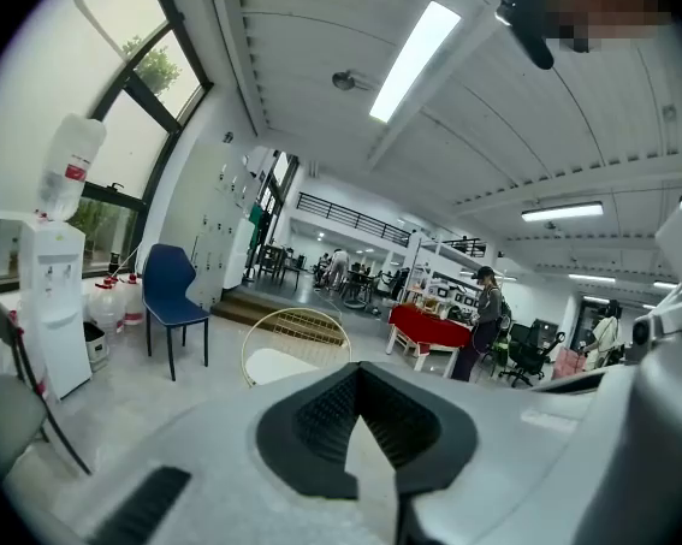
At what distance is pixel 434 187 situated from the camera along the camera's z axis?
2.812m

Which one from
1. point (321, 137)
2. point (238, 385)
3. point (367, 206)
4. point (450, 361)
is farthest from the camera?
point (367, 206)

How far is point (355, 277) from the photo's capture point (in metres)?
4.440

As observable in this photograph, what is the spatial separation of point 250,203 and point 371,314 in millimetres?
2787

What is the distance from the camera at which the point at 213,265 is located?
1.858 meters

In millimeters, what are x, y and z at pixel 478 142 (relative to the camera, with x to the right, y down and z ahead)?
(1549, -1523, 1516)

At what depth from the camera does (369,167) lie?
2.702 m

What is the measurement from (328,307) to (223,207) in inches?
85.06

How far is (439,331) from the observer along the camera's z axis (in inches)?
67.53

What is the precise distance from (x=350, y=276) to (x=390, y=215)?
2.115 meters

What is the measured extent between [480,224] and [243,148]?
4610mm

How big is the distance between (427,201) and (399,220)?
193.5 centimetres

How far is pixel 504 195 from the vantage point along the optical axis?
1986 mm

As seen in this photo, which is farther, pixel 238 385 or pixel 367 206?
pixel 367 206

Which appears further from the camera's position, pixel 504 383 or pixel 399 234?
pixel 399 234

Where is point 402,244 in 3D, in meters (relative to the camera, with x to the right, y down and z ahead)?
(1.737, -0.796, 4.978)

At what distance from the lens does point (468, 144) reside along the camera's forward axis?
5.308 feet

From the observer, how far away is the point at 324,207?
184.49 inches

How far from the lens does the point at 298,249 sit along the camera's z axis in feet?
16.412

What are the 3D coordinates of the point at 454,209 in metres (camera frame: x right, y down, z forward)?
(2.190, -1.243, 3.095)

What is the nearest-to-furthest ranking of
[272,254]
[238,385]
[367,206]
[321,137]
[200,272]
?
[238,385] < [200,272] < [321,137] < [272,254] < [367,206]

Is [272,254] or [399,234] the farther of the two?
[399,234]

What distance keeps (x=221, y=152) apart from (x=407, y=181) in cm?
281.7
